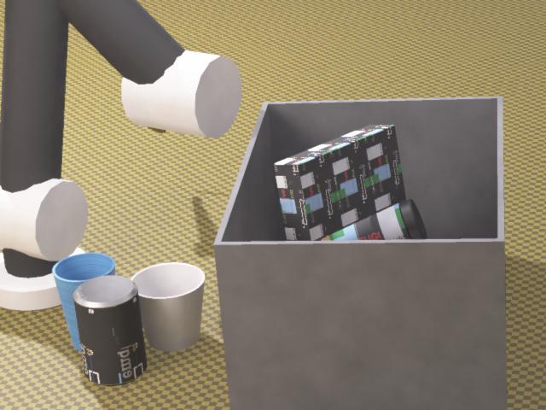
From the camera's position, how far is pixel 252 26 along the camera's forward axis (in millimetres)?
2976

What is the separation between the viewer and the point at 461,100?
77.81 inches

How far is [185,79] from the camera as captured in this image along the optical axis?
1.94 m

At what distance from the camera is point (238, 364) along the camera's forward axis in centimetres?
171.9

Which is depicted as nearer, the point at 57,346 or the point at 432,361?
the point at 432,361

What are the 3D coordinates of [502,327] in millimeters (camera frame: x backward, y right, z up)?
(-1659, 239, -127)

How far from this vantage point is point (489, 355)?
167.6 centimetres

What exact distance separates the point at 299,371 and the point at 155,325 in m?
0.24

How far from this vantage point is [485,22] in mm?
2897

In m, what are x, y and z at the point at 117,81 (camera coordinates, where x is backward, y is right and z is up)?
(-2.764, -0.270, 0.214)

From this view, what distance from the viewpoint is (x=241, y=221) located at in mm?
1799

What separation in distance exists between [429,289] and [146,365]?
390 mm

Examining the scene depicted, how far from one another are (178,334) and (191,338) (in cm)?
2.2

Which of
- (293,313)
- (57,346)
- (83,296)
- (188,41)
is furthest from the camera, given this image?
(188,41)

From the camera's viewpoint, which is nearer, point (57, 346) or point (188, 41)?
point (57, 346)

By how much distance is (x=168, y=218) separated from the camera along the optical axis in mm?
2245

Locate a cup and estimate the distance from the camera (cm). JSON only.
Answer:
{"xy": [171, 304], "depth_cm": 186.6}

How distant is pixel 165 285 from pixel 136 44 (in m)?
0.30
